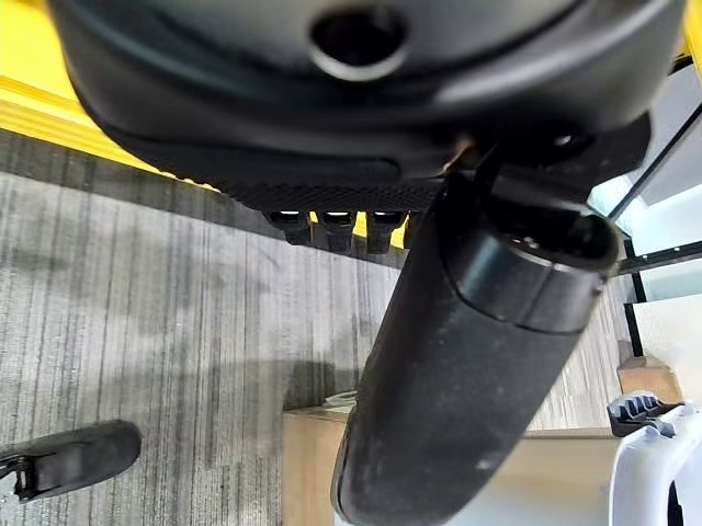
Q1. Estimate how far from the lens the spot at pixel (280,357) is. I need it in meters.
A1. ~0.607 meters

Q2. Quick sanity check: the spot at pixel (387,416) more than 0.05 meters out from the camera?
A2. yep

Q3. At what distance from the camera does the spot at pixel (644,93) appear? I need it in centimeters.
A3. ~4.8 centimeters

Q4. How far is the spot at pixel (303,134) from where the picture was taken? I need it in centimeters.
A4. ~5.1 centimeters

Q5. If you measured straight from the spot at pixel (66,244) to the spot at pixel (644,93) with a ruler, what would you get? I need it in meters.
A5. ~0.620 meters

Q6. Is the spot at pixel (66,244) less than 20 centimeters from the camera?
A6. nope

